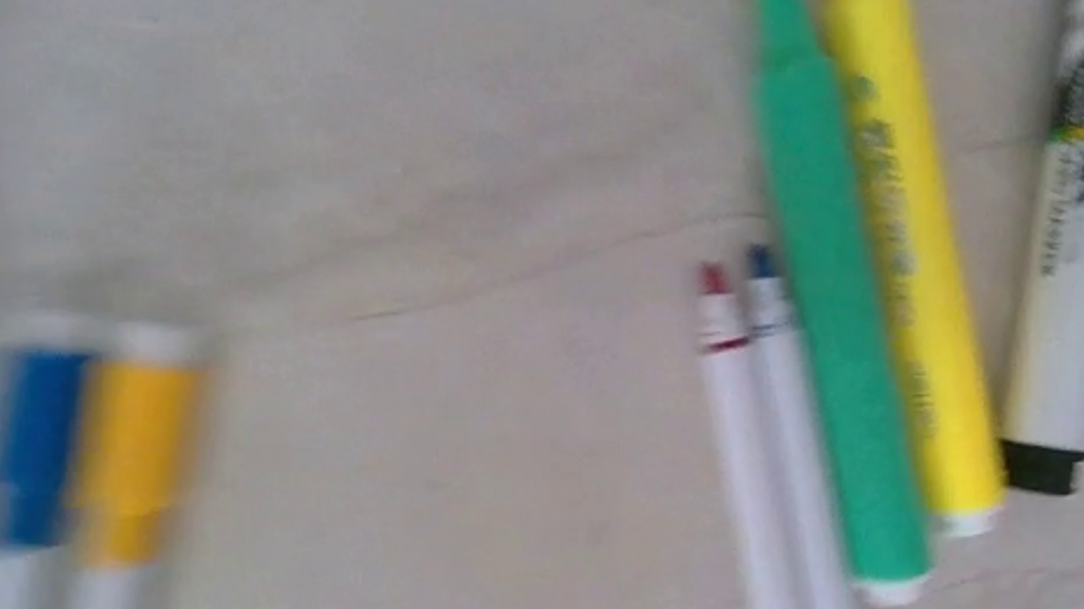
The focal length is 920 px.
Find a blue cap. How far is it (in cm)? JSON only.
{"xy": [43, 407], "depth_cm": 14.8}
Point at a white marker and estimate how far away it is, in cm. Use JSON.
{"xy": [1078, 239], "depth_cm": 16.4}
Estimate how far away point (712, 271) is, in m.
0.170
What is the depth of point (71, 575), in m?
0.163
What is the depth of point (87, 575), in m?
0.162
